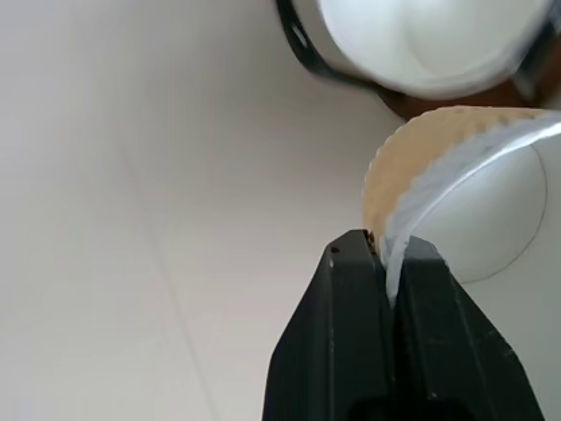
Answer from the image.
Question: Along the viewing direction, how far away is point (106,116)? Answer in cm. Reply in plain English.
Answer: Looking through the camera, point (106,116) is about 34.1cm away.

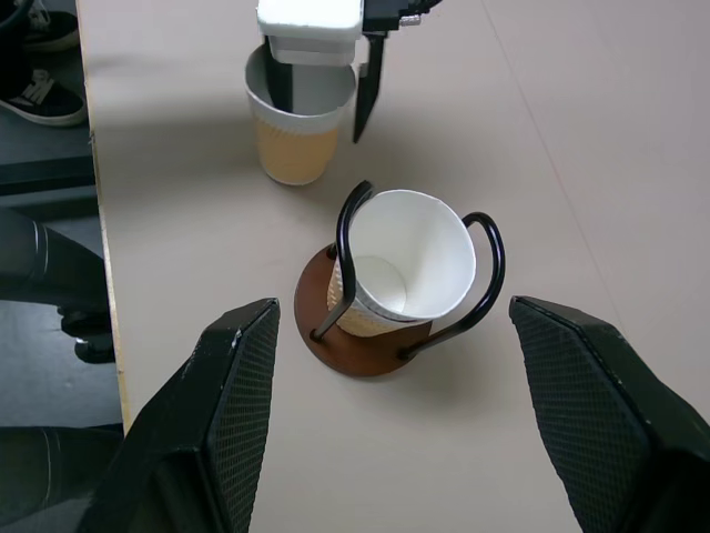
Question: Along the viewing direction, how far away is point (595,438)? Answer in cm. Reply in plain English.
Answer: Looking through the camera, point (595,438) is about 7.0cm away.

